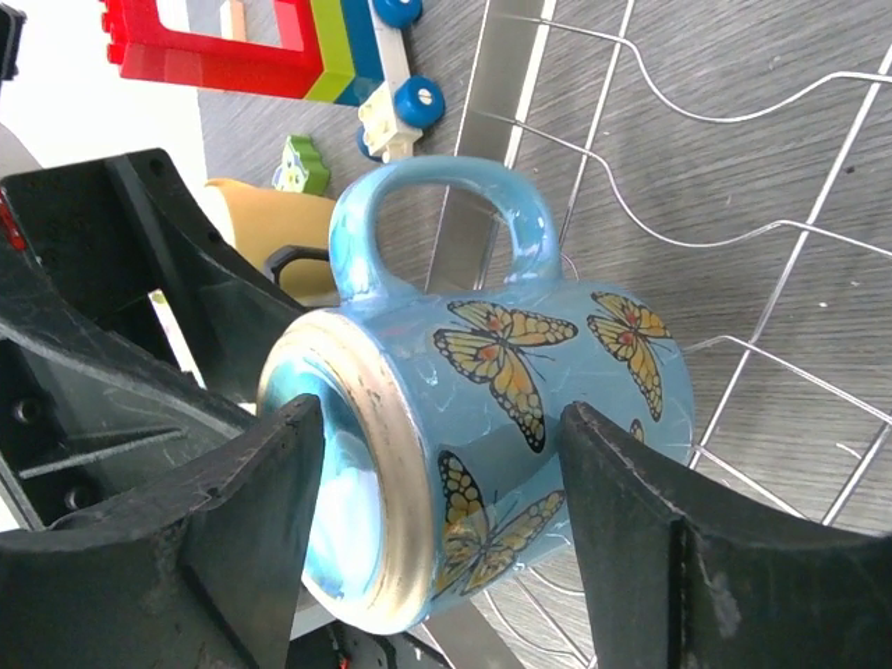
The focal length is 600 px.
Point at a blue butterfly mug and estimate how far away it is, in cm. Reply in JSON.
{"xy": [443, 375], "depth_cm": 13.6}
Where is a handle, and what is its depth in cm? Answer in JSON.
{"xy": [365, 282], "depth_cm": 15.9}
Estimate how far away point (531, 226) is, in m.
0.182
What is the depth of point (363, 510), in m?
0.139
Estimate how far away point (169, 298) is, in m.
0.222
